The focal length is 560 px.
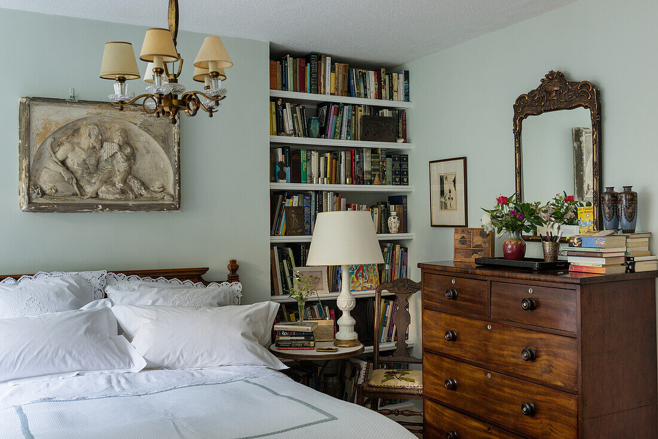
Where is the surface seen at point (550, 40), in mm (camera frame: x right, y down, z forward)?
(1238, -1003, 3123)

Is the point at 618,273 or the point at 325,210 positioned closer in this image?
the point at 618,273

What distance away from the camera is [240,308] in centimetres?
301

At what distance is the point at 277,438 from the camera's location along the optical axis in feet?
6.09

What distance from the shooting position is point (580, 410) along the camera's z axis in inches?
91.3

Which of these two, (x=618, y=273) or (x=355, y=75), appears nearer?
(x=618, y=273)

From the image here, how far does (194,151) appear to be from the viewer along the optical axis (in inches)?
139

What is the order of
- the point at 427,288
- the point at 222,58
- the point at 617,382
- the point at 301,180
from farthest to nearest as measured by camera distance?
1. the point at 301,180
2. the point at 427,288
3. the point at 617,382
4. the point at 222,58

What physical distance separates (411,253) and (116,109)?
7.56 feet

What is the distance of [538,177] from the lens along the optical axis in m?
3.15

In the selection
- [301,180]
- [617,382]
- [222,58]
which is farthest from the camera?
[301,180]

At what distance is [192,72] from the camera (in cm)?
354

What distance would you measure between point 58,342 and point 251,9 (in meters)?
1.98

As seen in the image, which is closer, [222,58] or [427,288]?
[222,58]

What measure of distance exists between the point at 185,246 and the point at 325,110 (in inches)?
55.3

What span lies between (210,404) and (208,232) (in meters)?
1.58

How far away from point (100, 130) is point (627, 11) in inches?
113

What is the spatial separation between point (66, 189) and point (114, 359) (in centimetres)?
109

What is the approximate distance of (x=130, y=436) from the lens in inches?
72.4

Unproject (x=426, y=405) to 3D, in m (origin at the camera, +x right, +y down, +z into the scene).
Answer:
(0.56, 1.06, 3.19)

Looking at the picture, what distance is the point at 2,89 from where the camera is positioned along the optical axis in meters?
3.04

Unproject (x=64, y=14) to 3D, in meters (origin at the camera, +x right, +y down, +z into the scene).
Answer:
(-1.50, -1.16, 3.15)

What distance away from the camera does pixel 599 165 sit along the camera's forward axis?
283 centimetres
